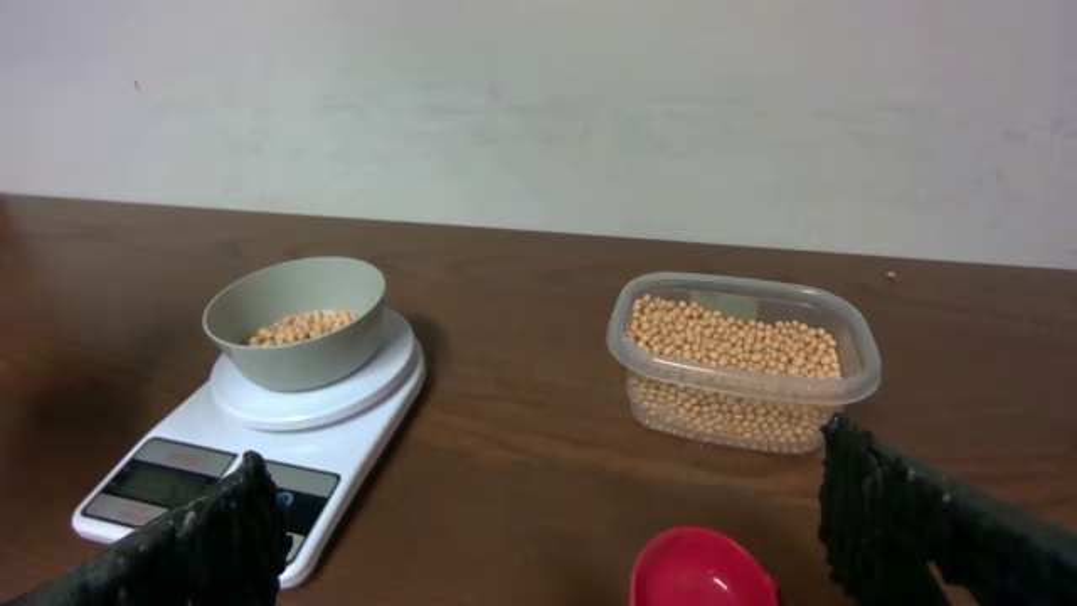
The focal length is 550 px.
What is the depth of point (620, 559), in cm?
29.1
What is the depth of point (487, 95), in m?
0.592
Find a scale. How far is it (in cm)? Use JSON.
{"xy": [320, 430], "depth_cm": 34.9}
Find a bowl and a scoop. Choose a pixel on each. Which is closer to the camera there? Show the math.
Bowl: at (320, 283), depth ≈ 42.3 cm
Scoop: at (694, 571), depth ≈ 26.6 cm
Compare the depths: 26.6 < 42.3
Answer: scoop
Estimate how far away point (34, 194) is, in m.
0.842
